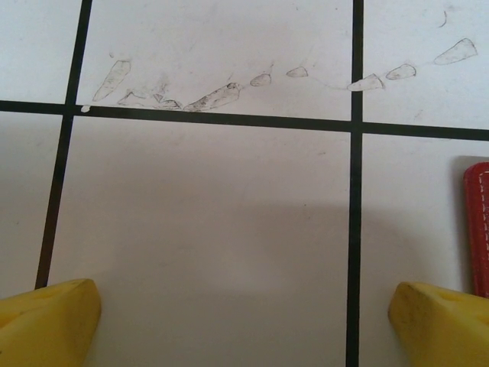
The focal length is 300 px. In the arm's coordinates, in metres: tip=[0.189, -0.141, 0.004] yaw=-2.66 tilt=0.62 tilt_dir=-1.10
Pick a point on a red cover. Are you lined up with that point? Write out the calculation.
Red cover: at (476, 177)
Spot straight below the gripper: (247, 294)
Offset right in the picture ≈ 0.072 m
Offset up in the picture ≈ 0.037 m
Picture right, in the arm's axes = (cos(yaw), sin(yaw)) = (cos(-2.66), sin(-2.66)) = (-0.886, -0.463)
Picture up, in the arm's axes = (-sin(yaw), cos(yaw)) = (0.463, -0.886)
Move = offset right · picture right + offset up · picture up = 0.072 · (-0.886, -0.463) + 0.037 · (0.463, -0.886) = (-0.047, -0.066) m
New position = tip + move = (0.189, -0.141) + (-0.047, -0.066) = (0.142, -0.207) m
Distance to move = √((-0.047)² + (-0.066)²) = 0.081 m
Lined up (within 0.02 m)? 0.081 ≥ 0.02, so no
